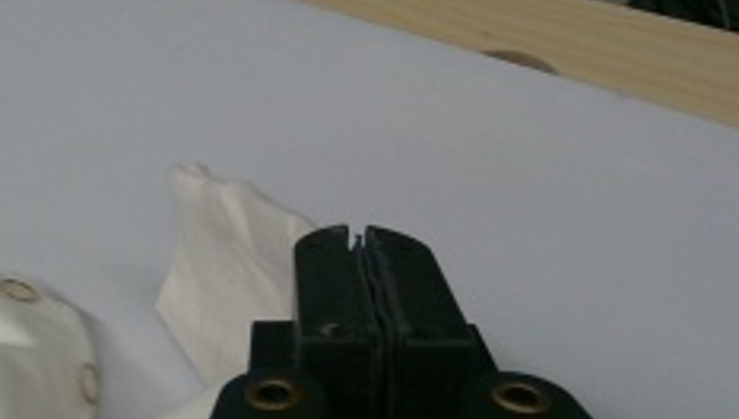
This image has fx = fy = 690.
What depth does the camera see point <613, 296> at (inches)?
The camera is 9.0in from point <613, 296>.
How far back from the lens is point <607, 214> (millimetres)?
Approximately 253mm.
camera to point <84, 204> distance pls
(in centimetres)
25.6cm, roughly.
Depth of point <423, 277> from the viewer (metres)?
Roughly 0.091m.
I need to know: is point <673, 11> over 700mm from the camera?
yes
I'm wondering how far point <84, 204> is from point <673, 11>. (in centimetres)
roughly 156.7cm
